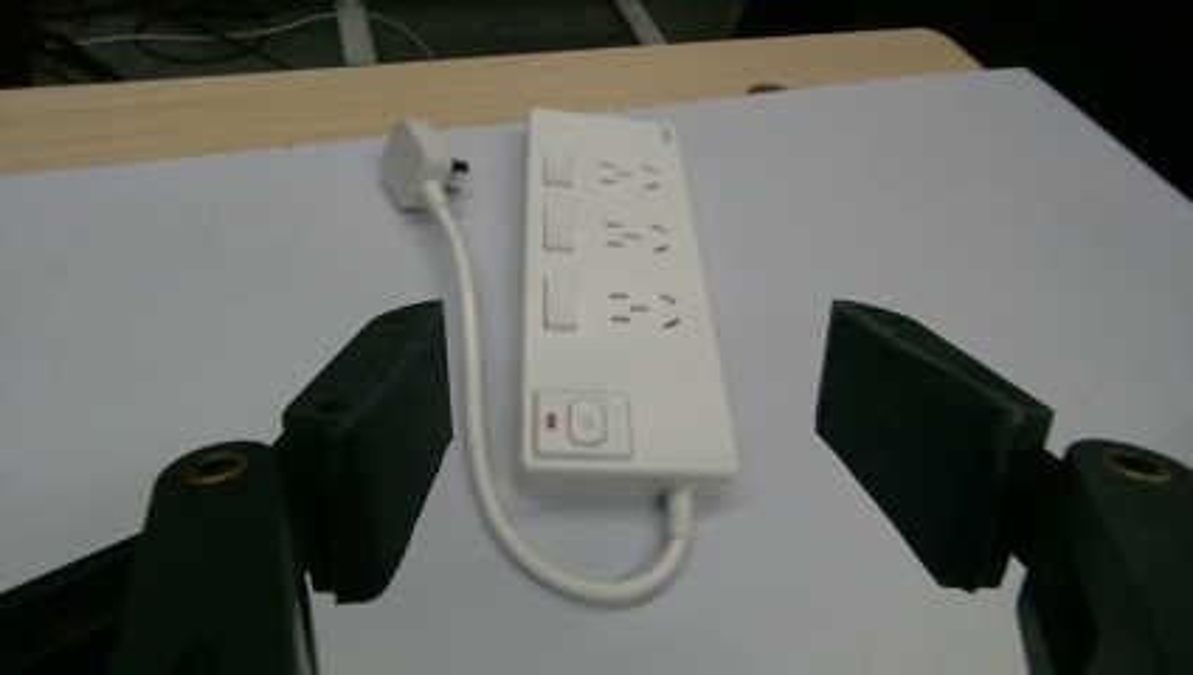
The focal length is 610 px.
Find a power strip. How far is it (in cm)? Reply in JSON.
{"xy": [628, 428], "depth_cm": 23.7}
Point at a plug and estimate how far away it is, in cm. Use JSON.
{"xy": [415, 161], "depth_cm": 29.5}
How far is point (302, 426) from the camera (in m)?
0.070
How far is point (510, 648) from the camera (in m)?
0.211
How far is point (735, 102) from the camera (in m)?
0.403
